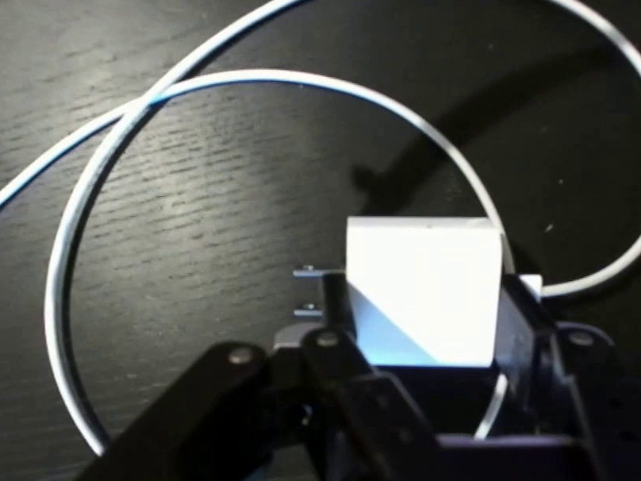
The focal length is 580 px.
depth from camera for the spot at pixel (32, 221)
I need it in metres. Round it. 0.22 m
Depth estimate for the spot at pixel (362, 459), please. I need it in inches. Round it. 3 in
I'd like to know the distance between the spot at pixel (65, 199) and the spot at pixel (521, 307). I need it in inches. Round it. 6 in
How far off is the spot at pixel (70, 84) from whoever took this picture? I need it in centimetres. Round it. 22 cm
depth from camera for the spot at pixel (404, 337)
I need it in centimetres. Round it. 16 cm
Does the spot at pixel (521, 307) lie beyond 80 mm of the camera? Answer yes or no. yes
